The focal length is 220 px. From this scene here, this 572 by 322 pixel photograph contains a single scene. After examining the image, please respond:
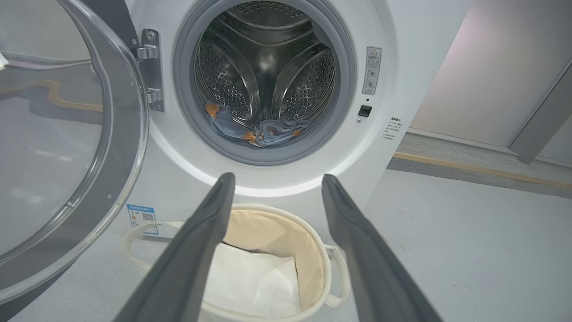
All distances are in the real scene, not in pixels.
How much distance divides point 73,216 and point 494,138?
2.262 m

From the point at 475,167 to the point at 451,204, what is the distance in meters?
0.413

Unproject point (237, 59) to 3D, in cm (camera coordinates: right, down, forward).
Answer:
(-10.7, -21.3, 48.4)

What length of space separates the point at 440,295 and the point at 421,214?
1.236ft

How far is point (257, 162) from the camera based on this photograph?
50.3cm

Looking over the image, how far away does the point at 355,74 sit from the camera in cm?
40.2

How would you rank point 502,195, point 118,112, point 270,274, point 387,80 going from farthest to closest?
point 502,195 → point 270,274 → point 387,80 → point 118,112

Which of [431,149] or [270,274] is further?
[431,149]

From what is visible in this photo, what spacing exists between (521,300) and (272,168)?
93.6 centimetres

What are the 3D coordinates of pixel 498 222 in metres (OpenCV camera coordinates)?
(1.017, 0.316, 1.007)

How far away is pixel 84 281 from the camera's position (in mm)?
504

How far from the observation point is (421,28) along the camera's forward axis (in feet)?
1.130

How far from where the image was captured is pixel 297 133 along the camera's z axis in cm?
53.6

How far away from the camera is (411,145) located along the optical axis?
132.2 centimetres

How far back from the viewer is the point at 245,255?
561mm

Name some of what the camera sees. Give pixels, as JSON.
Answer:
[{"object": "open door", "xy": [53, 156]}]

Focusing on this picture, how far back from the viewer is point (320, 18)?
1.124 ft

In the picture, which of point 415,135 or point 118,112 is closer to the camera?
point 118,112
